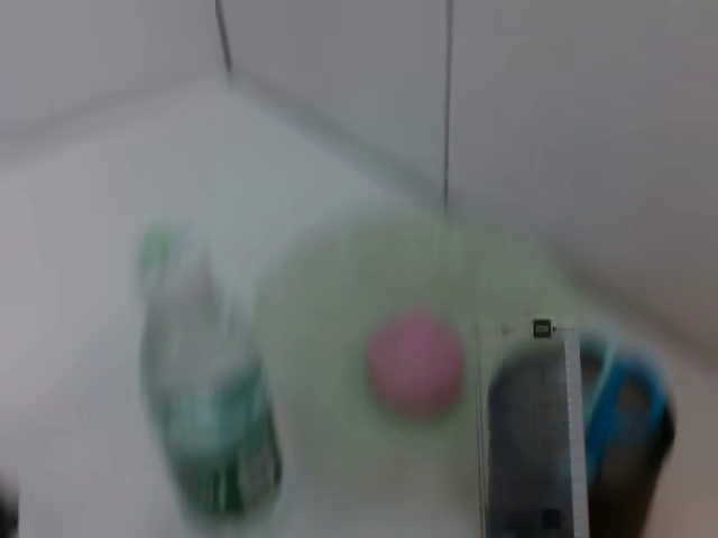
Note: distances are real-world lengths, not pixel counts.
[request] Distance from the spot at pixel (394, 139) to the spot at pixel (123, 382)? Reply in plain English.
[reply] ~33.2 centimeters
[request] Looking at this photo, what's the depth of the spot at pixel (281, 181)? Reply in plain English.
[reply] Somewhere near 71.7 centimeters.
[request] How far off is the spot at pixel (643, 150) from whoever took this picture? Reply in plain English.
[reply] The spot at pixel (643, 150) sits about 44.1 centimeters away.
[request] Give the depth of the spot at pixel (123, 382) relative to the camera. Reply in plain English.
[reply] 50.1 centimeters or so.
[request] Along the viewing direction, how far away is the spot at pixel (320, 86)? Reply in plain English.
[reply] The spot at pixel (320, 86) sits about 72.5 centimeters away.
